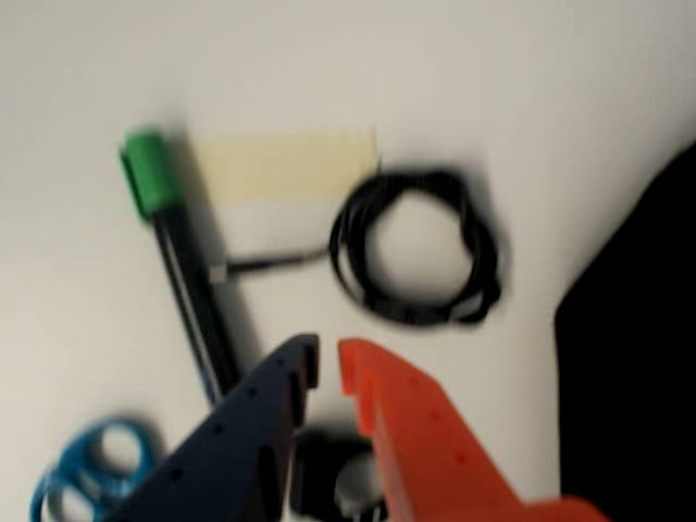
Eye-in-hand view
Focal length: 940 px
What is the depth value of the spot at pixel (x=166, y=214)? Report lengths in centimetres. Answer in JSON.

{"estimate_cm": 32.7}

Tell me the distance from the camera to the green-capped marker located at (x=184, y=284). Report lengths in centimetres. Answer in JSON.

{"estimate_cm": 32.7}

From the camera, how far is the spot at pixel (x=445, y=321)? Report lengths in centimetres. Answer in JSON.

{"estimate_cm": 32.9}

